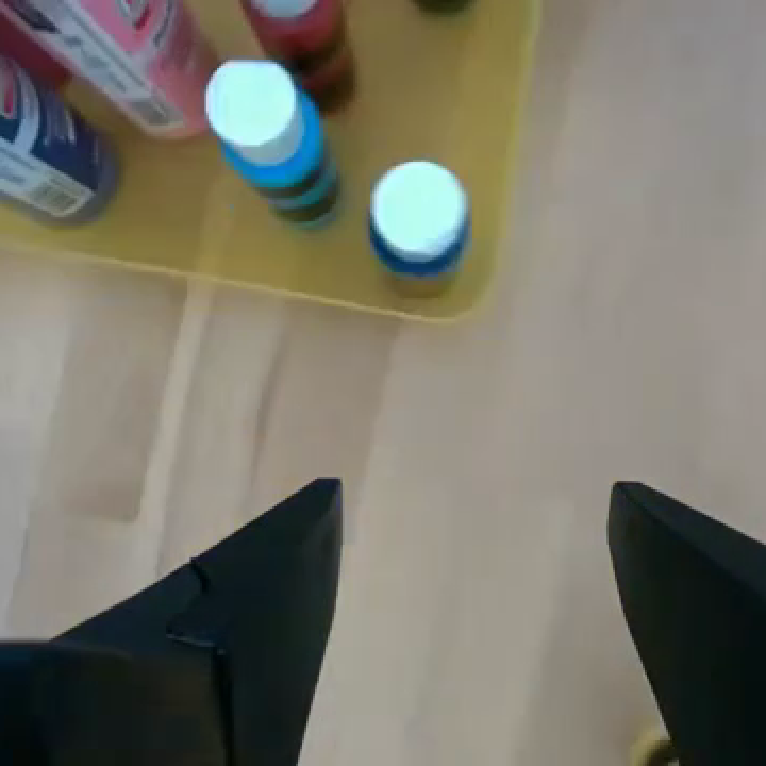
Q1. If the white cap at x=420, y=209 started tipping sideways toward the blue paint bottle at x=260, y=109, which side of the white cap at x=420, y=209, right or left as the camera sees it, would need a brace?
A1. left

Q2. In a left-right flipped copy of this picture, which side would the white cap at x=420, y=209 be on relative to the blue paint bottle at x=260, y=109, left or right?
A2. left

